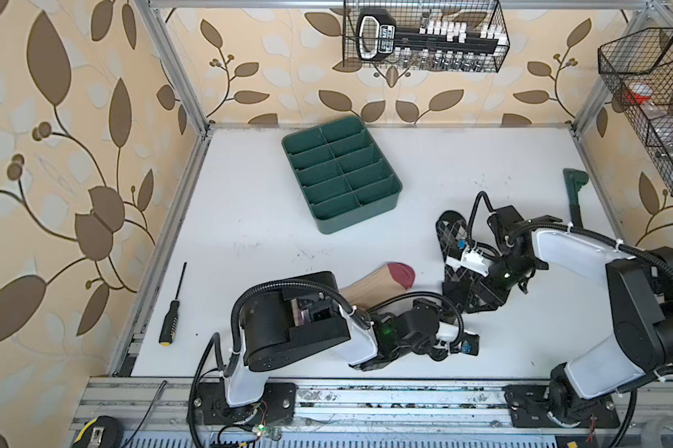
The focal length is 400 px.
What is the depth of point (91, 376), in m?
0.789
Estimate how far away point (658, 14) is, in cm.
92.0
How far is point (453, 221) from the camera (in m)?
0.989
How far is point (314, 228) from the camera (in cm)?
98.2
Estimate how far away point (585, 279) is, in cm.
56.9
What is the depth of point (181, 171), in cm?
117.5
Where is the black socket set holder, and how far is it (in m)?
(378, 36), 0.849 m
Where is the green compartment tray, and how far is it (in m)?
(345, 173), 1.028 m
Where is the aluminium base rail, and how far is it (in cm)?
(337, 434), 72.5 cm
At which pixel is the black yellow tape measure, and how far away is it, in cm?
(96, 441), 68.8 cm
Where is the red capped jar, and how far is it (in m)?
(639, 92), 0.821 m
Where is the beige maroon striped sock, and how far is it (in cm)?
(389, 280), 90.1 cm
